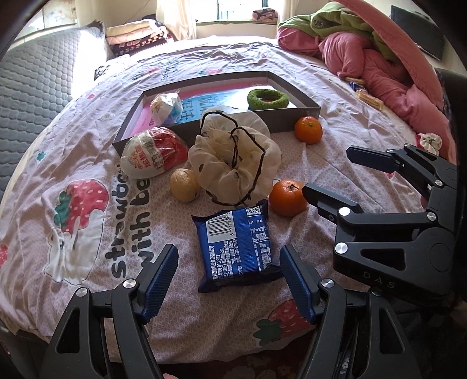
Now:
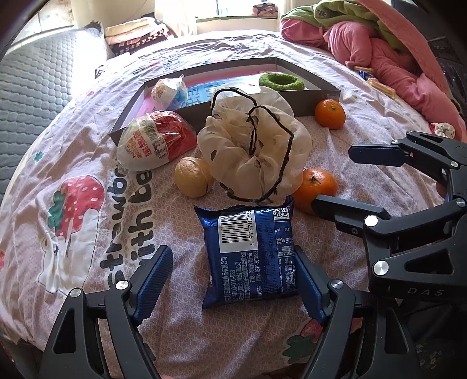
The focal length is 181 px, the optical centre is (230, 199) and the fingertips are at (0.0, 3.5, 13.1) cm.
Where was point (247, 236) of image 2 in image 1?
[227, 229]
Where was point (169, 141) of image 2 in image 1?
[165, 155]
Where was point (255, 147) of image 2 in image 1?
[236, 160]
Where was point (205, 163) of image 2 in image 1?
[194, 174]
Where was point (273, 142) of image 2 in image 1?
[250, 157]
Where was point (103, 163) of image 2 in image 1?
[106, 169]
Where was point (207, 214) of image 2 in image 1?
[199, 219]
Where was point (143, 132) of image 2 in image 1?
[144, 147]
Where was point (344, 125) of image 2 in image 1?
[322, 140]
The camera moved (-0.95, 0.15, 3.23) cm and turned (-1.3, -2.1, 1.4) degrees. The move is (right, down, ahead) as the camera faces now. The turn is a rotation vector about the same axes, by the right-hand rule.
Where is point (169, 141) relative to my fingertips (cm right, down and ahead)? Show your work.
Match in image 1: (165, 155)
Lens distortion: too large to triangulate
Depth ≈ 14.5 cm
Right of the camera ≈ -5.3 cm
Down from the camera ≈ -5.1 cm
Offset = (right, down, depth) - fingertips = (-5.3, -5.1, 14.5) - (0.0, 3.5, 13.1) = (-5.3, -8.6, 1.4) cm
If I closed now, would that point be between the fingertips? no
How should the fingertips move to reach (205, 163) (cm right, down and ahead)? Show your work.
Match in image 1: (194, 174)
Lens distortion: small
With the camera's turn undone = (194, 174) rotated by (1.3, 2.1, -1.4) degrees = (200, 171)
Shift in y = 171 - 163 = 8 px, too small to triangulate
Depth ≈ 13.8 cm
Right of the camera = (x - centre x) * depth / focal length = (205 - 230) * 13.8 / 181 = -1.9 cm
Down from the camera = (y - centre y) * depth / focal length = (163 - 199) * 13.8 / 181 = -2.7 cm
Offset = (right, down, depth) - fingertips = (-1.9, -2.7, 13.8) - (0.0, 3.5, 13.1) = (-1.9, -6.2, 0.7) cm
If I closed now, would that point be between the fingertips? no
